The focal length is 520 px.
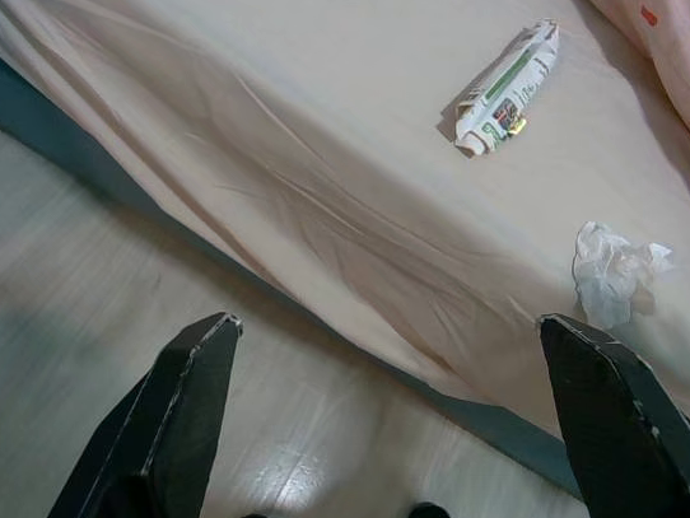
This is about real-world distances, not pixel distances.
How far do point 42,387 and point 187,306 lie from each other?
0.20m

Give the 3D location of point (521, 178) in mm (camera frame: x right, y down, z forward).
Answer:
(128, -59, 377)

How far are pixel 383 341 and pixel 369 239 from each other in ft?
0.43

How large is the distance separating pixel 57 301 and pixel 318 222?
0.45 m

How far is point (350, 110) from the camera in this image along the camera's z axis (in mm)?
356

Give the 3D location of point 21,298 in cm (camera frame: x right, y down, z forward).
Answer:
(-41.9, 5.0, 67.1)

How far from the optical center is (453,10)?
0.41 m

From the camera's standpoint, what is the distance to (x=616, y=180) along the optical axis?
0.40m

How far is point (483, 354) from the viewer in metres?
0.45

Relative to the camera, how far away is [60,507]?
67 millimetres

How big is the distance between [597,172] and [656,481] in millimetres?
374

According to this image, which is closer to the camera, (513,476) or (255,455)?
(255,455)

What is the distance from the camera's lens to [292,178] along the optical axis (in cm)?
38.9

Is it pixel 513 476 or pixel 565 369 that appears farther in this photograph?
pixel 513 476

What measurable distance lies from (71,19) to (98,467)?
396mm

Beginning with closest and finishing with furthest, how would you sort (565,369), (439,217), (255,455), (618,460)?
(618,460) → (565,369) → (439,217) → (255,455)

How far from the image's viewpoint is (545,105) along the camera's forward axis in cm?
40.6

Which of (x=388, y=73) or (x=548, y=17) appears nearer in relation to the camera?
(x=388, y=73)

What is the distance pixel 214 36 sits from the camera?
345mm

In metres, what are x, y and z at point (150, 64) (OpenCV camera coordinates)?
(-0.141, -0.141, 0.368)

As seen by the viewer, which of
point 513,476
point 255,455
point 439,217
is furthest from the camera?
point 513,476

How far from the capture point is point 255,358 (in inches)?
27.85

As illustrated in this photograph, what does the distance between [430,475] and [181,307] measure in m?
0.41
